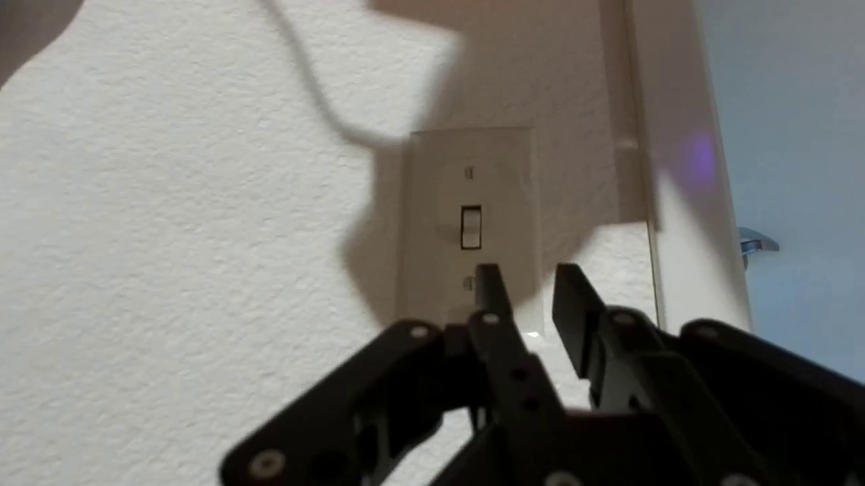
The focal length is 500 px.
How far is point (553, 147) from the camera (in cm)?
26.2
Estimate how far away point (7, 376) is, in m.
0.26
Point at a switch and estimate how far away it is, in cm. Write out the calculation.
Pixel: (472, 227)
Edges: (471, 205), (471, 250)
Apparent size = 250 - 205 = 45 px
Real size ≈ 2.4 cm
Depth = focal length · real size / apparent size = 500 · 2.4 / 45 = 26.7 cm
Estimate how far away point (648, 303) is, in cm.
23.2
